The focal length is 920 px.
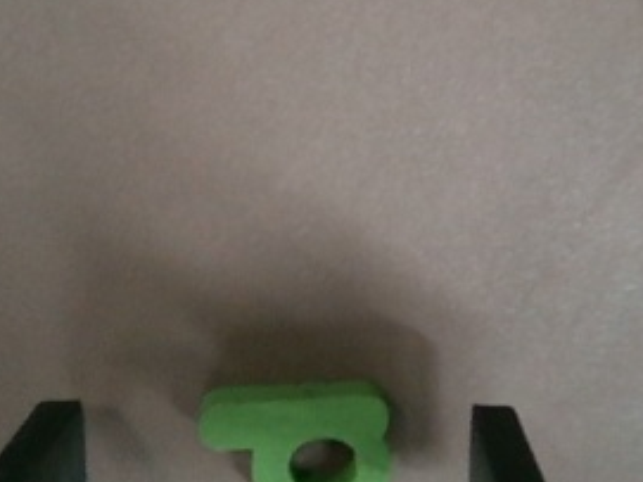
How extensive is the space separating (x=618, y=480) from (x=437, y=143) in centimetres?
7.3

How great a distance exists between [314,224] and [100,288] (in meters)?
0.038

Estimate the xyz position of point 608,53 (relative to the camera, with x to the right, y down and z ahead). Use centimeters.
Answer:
(5.0, -3.3, 15.6)

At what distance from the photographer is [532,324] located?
16.7 centimetres

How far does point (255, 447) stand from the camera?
0.160 m

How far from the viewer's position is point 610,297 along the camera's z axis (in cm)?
16.7

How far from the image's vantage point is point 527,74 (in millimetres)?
156

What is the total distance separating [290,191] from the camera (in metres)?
0.157

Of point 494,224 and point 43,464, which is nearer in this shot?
point 43,464

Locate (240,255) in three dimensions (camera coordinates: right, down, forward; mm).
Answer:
(-14, 2, 158)

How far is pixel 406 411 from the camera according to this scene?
6.63 inches

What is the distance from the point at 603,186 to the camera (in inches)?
6.36

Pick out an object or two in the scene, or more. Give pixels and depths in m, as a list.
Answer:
- green letter [302, 449]: 0.168 m

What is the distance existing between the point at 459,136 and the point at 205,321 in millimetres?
54

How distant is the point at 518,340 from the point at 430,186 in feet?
0.107

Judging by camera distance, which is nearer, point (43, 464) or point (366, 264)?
point (43, 464)

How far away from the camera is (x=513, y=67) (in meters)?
0.155
